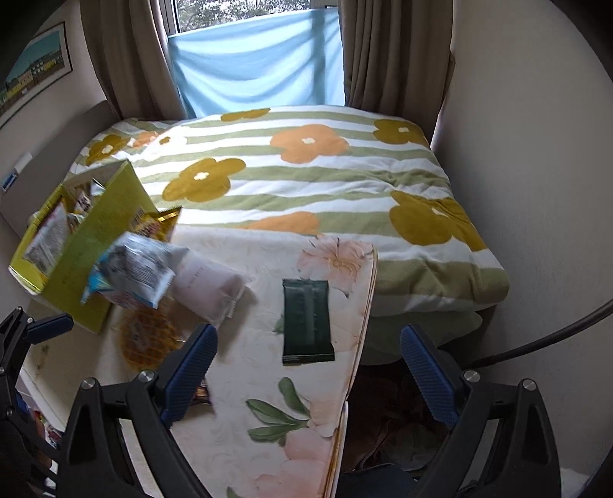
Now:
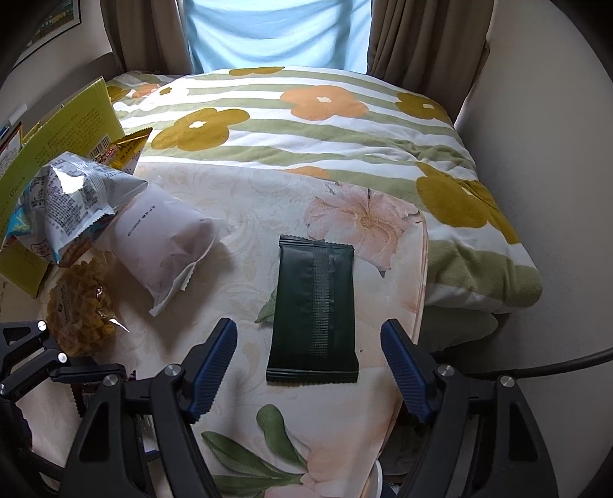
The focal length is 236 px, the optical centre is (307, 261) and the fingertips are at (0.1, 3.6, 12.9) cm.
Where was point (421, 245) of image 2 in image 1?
[370, 275]
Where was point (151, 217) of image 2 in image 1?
[202, 275]
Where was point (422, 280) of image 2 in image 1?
[369, 297]
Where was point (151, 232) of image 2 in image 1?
[204, 285]
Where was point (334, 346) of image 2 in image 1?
[319, 340]
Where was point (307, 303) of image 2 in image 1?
[302, 318]
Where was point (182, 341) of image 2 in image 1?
[231, 348]
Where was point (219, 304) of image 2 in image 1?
[250, 323]
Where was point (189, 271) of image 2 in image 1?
[232, 306]
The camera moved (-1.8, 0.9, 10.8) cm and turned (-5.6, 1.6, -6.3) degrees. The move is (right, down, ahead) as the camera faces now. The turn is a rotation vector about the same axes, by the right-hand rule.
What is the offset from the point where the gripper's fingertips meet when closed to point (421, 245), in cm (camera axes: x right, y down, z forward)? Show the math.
Match in image 1: (370, 275)
Lens distortion: too large to triangulate
Depth ~ 15.6 cm
Right of the camera ~ 8.3 cm
Down from the camera ~ -1.1 cm
From the fingertips = (right, down, depth) - fingertips = (8.3, -1.1, 15.6) - (0.1, 3.6, 12.9) = (8.2, -4.7, 2.7) cm
Is that point where the fingertips would close? no
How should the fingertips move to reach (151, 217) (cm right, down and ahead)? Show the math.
Match in image 1: (202, 275)
Lens distortion: too large to triangulate
Depth ~ 13.4 cm
Right of the camera ~ -10.7 cm
Down from the camera ~ -3.0 cm
From the fingertips = (right, down, depth) - fingertips = (-10.7, -3.0, 13.4) - (0.1, 3.6, 12.9) = (-10.8, -6.6, 0.5) cm
Is that point where the fingertips would close? no
